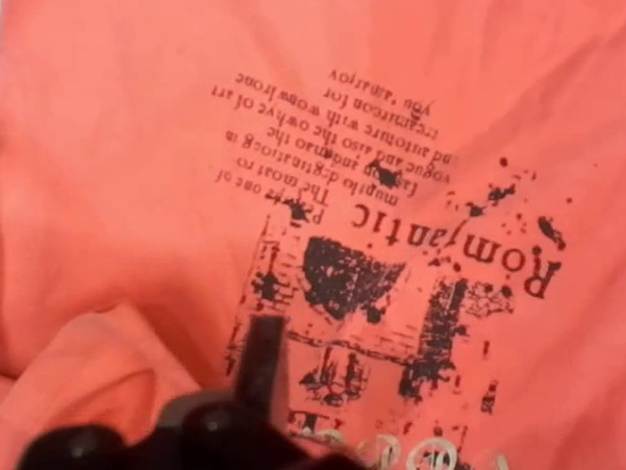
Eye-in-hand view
what is distance of the point at (429, 105) to the camera
Report lengths in centimeters. Round it. Tell me briefly.
Around 34 cm.

How far is the point at (219, 444) to the point at (584, 272)? Report lengths in centimeters. Round it. Tell me briefly.
Roughly 29 cm in a straight line.

Find the distance between the point at (179, 434) and the point at (51, 0). Report lengths in centimeters. Round it. Tell me briefly.
It's about 28 cm.

